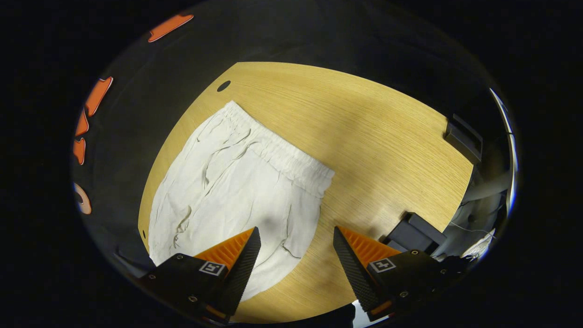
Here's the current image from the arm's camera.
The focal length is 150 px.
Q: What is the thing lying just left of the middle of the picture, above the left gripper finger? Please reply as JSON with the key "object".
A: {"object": "white garment with an elastic waistband"}
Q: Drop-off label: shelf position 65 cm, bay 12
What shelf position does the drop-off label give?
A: The label gives a shelf position of 65 cm.
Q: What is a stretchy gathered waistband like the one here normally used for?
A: It holds a garment snugly around the waist.
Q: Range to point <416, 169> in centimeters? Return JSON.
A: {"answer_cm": 13.8}
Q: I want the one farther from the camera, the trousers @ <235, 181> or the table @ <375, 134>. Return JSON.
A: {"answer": "trousers"}
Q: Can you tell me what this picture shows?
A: A wide-angle view of a pale garment with a gathered waistband spread out on a wooden table, with two black and orange gripper fingers reaching in from the bottom.
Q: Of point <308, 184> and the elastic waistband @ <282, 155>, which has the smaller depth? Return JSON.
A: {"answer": "point <308, 184>"}
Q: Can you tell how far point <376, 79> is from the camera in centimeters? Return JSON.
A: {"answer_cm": 59.2}
